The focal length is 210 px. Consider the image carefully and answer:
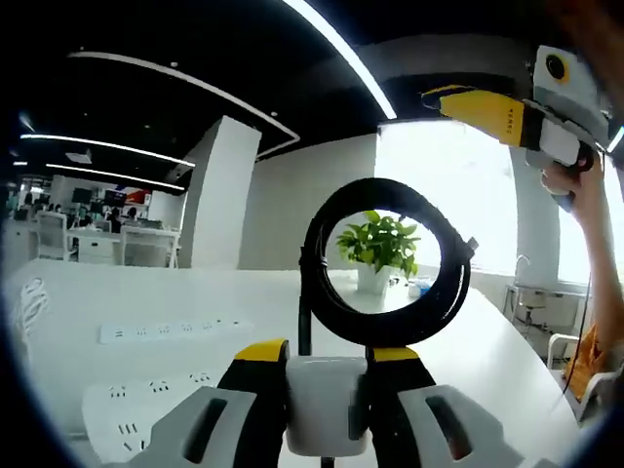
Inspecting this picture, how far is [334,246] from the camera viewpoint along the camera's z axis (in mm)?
2505

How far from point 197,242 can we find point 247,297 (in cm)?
210.5

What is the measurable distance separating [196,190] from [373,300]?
256.4 centimetres

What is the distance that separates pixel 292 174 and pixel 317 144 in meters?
0.595

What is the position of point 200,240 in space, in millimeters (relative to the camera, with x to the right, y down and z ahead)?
(-1482, -72, 2216)

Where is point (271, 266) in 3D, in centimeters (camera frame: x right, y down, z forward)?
(-77.3, 31.8, 313.0)

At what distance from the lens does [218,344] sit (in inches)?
10.30

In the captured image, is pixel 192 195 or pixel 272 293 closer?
pixel 272 293

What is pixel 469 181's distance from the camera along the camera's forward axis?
1.703 meters

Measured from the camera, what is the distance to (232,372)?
6.7 cm

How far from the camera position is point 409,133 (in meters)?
2.115

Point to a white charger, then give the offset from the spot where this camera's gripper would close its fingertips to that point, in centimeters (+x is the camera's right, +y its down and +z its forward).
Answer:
(327, 400), offset (0.5, 1.0, -5.9)

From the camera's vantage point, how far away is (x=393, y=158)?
2.235 metres

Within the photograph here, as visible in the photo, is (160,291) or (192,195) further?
(192,195)

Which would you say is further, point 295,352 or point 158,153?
point 158,153

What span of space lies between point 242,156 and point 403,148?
2.106m

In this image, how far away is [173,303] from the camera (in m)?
0.362

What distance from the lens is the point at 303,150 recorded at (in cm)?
296.8
